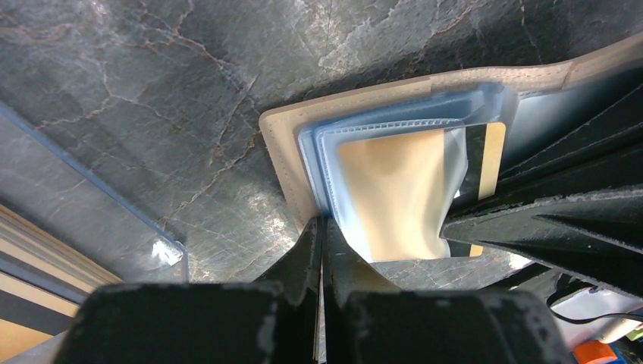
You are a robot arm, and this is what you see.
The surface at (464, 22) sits 11cm from the camera.
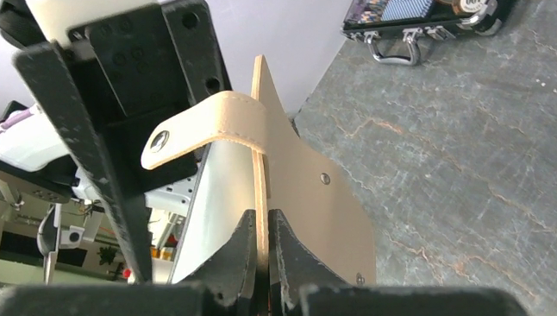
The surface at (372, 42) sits 55cm from the camera.
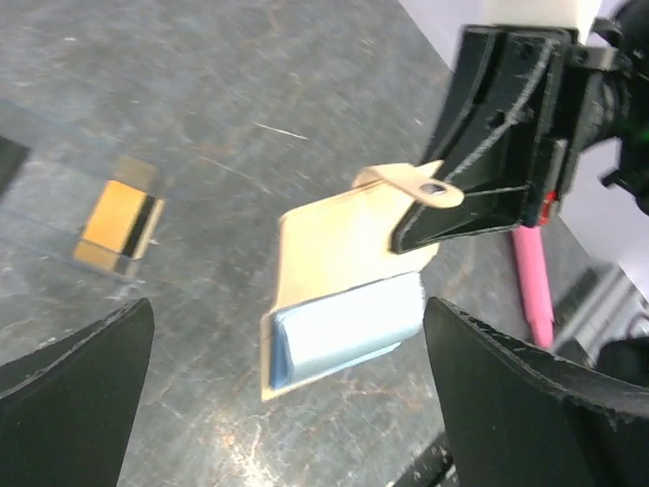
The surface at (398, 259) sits 26cm from the camera.
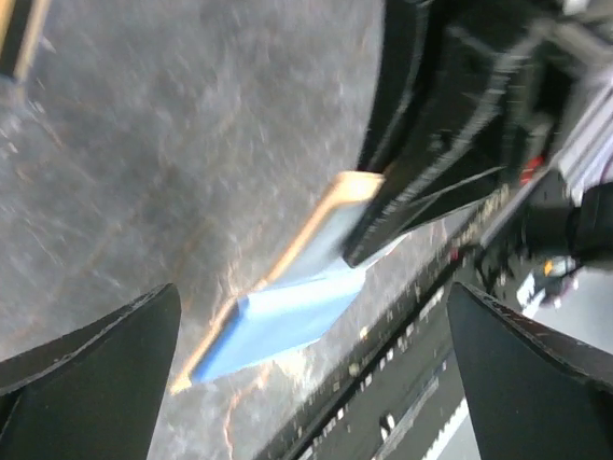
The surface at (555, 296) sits 58cm from the camera.
